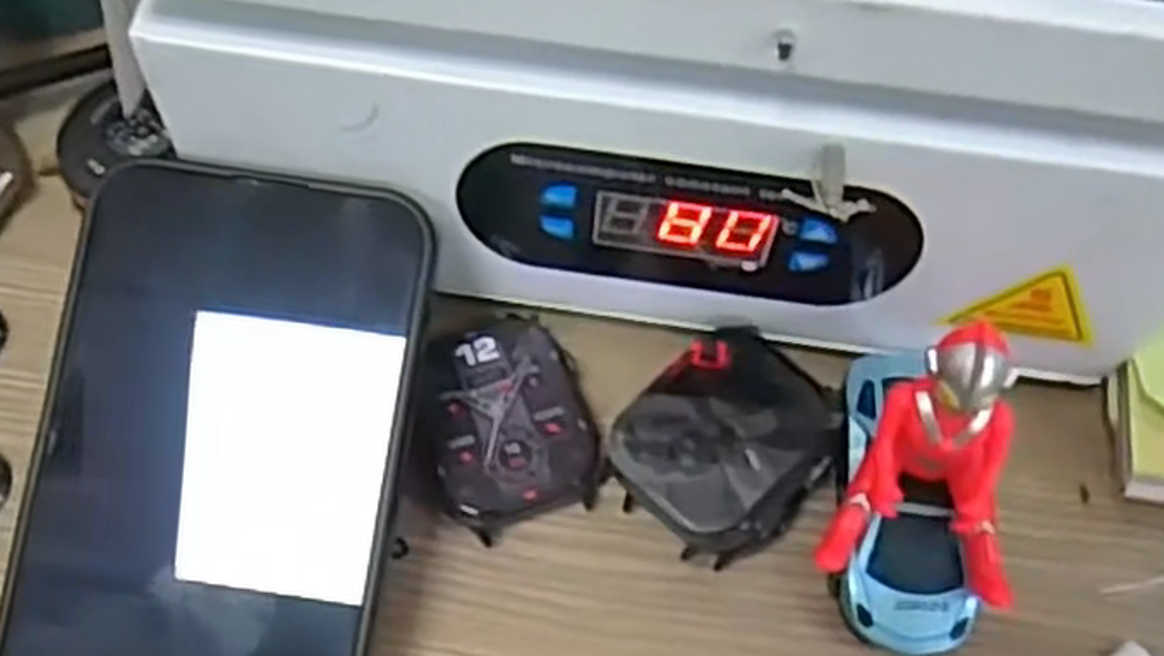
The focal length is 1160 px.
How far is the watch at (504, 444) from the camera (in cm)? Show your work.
Opposite edges: (467, 331), (535, 516)
Physical size ≈ 4.7 cm
Size in the image = √((535 − 467)² + (516 − 331)²) = 197 px
Depth = focal length × physical size / size in the image = 1160 × 4.7 / 197 = 27.7 cm
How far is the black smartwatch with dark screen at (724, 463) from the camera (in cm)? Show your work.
Opposite edges: (767, 342), (625, 511)
Physical size ≈ 5.1 cm
Size in the image = √((767 − 625)² + (511 − 342)²) = 221 px
Depth = focal length × physical size / size in the image = 1160 × 5.1 / 221 = 26.8 cm
